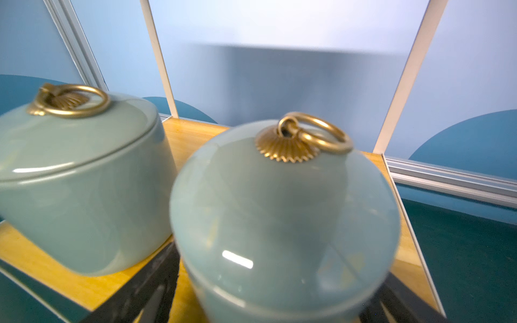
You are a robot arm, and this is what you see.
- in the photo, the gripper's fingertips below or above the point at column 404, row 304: Above
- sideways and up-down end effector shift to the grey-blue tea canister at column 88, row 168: Left by 76 mm / up by 46 mm
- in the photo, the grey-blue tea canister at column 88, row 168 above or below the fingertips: Above
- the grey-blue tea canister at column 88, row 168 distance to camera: 80 mm
